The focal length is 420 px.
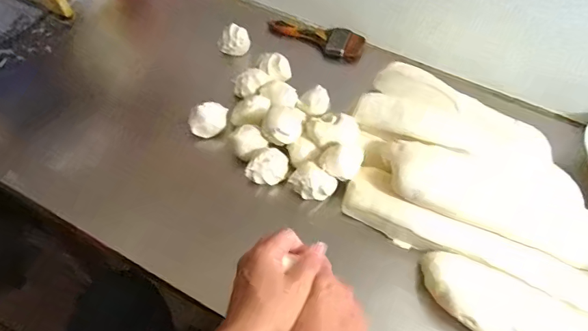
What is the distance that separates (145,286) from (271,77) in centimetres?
40.0

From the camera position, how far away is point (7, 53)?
797 mm

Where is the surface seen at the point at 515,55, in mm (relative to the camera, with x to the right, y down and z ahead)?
(521, -259, 998)

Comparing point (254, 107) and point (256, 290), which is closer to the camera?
point (256, 290)

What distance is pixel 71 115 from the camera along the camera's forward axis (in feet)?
2.770

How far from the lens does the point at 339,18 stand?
3.499 ft

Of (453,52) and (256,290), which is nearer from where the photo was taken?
(256,290)

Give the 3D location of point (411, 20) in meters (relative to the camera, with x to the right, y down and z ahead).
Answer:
(0.292, -0.359, 1.051)

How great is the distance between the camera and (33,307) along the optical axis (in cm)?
101.0

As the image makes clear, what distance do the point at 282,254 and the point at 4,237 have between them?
2.617 feet

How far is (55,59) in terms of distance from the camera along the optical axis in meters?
0.840

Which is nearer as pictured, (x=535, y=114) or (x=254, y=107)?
(x=254, y=107)

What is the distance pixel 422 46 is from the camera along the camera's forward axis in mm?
1077

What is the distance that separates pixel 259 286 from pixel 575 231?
44.5cm

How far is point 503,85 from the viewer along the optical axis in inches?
40.62

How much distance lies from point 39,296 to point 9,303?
0.193 ft

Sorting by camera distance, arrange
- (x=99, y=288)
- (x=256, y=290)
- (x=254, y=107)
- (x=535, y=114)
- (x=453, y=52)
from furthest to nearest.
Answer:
(x=453, y=52)
(x=535, y=114)
(x=254, y=107)
(x=99, y=288)
(x=256, y=290)

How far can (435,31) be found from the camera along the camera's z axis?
3.444 ft

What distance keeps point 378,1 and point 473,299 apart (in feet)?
2.436

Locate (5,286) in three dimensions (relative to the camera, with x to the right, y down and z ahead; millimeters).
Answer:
(-656, 274, 965)

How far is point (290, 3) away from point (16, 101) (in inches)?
24.79

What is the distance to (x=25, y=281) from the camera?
989mm

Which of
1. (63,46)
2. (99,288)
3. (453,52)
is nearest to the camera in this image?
(99,288)
